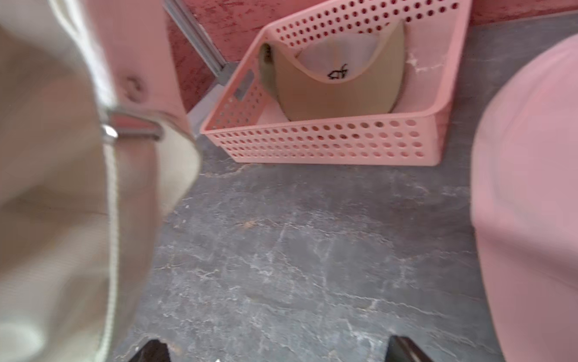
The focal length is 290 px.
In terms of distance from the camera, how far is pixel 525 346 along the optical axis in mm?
197

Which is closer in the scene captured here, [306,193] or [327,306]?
[327,306]

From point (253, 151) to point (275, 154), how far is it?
3.8 cm

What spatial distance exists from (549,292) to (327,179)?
0.23m

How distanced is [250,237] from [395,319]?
0.20 metres

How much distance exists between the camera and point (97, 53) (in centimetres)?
7.4

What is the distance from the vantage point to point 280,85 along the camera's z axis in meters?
0.40

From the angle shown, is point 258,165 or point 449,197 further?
point 258,165

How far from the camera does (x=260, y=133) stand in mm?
392

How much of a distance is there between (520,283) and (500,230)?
0.04 metres

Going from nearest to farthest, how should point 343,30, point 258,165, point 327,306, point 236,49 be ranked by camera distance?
1. point 327,306
2. point 258,165
3. point 343,30
4. point 236,49

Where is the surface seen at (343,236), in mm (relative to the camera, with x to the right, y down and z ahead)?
(59, 57, 323)

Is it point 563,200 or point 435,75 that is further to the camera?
point 435,75

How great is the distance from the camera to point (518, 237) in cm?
21.4

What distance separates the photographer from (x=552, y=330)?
0.621 ft

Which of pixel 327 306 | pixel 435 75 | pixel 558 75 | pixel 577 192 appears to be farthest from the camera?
pixel 435 75

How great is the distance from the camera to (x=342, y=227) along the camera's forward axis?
0.33 metres

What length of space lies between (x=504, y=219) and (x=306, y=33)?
1.406ft

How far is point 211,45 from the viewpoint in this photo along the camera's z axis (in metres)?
0.80

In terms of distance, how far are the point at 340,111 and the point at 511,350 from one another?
28.8 cm

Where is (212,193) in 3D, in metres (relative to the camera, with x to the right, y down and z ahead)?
(-0.131, 0.021, 0.486)

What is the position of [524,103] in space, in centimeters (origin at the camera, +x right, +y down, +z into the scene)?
(15.9, -4.8, 20.8)

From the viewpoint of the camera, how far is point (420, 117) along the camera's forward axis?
26.5 centimetres
